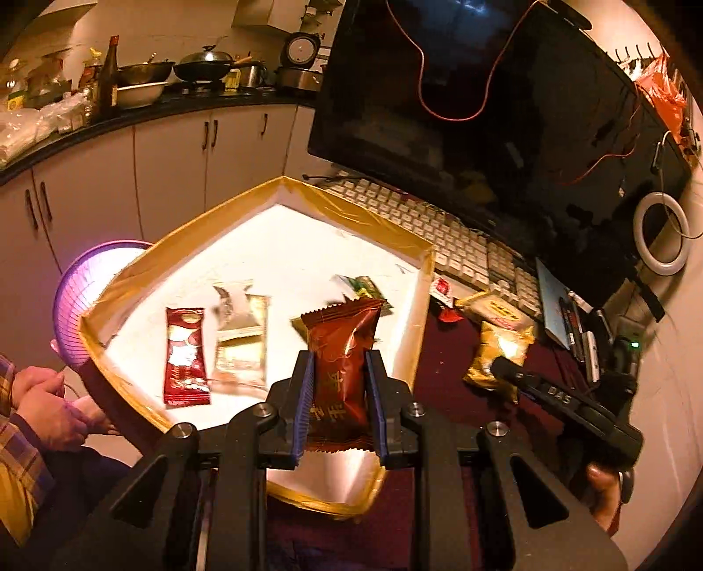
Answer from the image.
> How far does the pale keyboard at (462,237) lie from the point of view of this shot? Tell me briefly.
It's 41.2 cm away.
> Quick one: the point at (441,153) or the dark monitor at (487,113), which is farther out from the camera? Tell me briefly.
The point at (441,153) is the farther one.
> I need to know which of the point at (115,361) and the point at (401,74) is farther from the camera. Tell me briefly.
The point at (401,74) is further away.
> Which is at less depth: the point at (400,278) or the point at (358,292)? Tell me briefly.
The point at (358,292).
